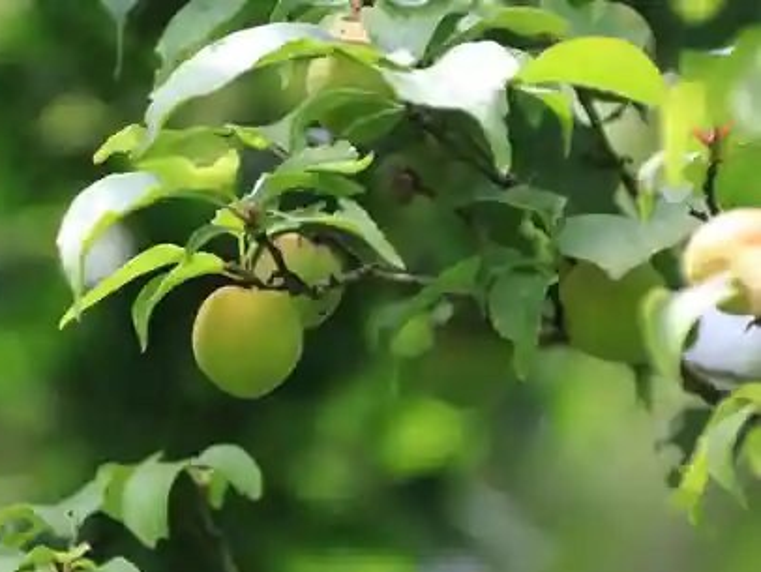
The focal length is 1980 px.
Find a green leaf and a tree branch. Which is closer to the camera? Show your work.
Green leaf: pixel (231, 66), depth ≈ 54.5 cm
Tree branch: pixel (463, 150), depth ≈ 70.2 cm
Comparison: 54.5 < 70.2
Closer: green leaf
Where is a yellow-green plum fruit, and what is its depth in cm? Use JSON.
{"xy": [248, 340], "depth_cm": 64.9}
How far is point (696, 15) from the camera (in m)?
0.825
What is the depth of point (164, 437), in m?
0.991
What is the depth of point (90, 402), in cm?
100.7
